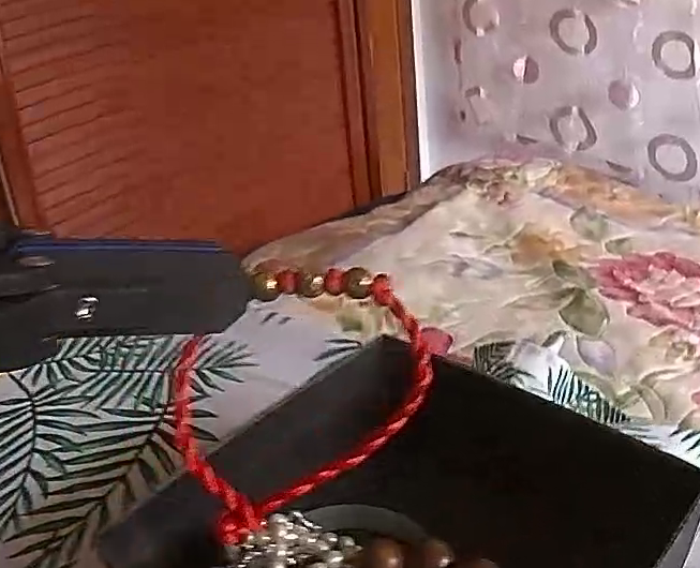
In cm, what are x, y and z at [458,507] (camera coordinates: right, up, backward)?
(3.8, -7.8, -21.9)

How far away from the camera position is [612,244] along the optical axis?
111.1cm

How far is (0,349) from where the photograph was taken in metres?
0.099

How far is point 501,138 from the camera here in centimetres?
218.2

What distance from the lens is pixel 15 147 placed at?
31.63 inches

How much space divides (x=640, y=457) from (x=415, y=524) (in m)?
0.090

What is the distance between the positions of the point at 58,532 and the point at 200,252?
0.175 m

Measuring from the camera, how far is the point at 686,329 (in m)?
0.837

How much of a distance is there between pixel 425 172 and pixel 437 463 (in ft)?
7.394

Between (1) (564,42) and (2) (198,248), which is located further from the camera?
(1) (564,42)

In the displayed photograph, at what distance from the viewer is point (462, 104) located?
2223 mm

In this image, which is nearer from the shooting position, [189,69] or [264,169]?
[189,69]

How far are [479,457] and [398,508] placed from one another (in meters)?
0.041

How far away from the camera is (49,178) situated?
86.3 centimetres

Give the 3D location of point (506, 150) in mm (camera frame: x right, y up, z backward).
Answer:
(517, 470, -2185)

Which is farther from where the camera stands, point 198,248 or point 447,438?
point 447,438

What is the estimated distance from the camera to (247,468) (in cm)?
20.4

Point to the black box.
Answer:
[661,517]
